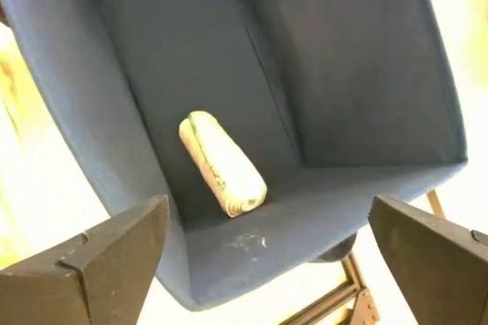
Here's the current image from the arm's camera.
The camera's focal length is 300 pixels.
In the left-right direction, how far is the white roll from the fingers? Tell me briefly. For the white roll: 4.0 cm to the left.
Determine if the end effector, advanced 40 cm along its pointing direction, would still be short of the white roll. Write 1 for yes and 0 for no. 0
